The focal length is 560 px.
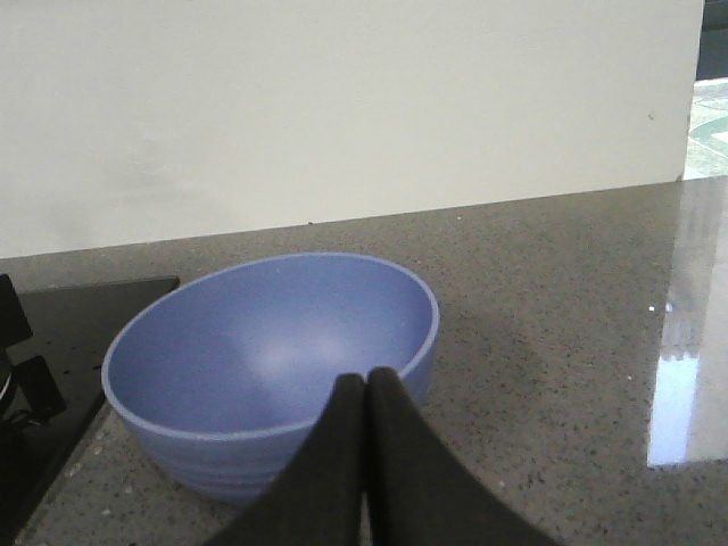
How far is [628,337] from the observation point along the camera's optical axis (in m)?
0.337

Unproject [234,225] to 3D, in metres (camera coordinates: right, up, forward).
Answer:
(-0.139, 0.037, 0.578)

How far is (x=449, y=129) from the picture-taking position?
543 mm

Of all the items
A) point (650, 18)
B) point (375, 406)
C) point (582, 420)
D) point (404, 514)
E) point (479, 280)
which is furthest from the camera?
point (650, 18)

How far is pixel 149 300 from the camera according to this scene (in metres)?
0.440

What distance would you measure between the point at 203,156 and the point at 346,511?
524mm

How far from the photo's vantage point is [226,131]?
21.21 inches

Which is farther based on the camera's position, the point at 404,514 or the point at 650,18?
the point at 650,18

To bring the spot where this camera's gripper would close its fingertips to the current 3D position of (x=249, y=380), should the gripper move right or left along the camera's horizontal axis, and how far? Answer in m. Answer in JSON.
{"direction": "left", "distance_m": 0.067}

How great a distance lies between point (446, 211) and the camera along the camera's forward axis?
0.547 metres

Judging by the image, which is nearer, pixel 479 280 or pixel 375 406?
pixel 375 406

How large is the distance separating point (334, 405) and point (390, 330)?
0.198 meters

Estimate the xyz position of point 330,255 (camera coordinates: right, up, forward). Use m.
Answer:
(-0.022, 0.003, 0.315)

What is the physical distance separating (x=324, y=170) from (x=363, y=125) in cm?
5.9

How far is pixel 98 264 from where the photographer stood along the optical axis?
1.735 feet

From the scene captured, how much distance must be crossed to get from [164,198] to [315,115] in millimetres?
176

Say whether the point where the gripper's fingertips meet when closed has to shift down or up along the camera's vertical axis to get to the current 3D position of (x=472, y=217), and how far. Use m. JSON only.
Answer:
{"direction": "up", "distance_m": 0.073}

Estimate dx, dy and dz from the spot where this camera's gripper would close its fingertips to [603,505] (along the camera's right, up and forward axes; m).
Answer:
(0.097, -0.070, 0.117)

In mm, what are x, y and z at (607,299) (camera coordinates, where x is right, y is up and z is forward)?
(161, -26, 376)

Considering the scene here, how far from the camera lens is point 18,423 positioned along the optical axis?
31.8 centimetres

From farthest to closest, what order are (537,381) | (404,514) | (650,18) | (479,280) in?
(650,18) > (479,280) > (537,381) > (404,514)

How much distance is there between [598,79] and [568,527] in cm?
42.9

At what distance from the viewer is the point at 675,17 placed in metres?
0.501

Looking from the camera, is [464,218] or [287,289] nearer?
[287,289]

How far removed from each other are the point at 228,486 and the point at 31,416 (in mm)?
188

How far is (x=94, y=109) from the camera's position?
0.527m

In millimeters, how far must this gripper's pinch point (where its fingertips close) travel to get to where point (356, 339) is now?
192
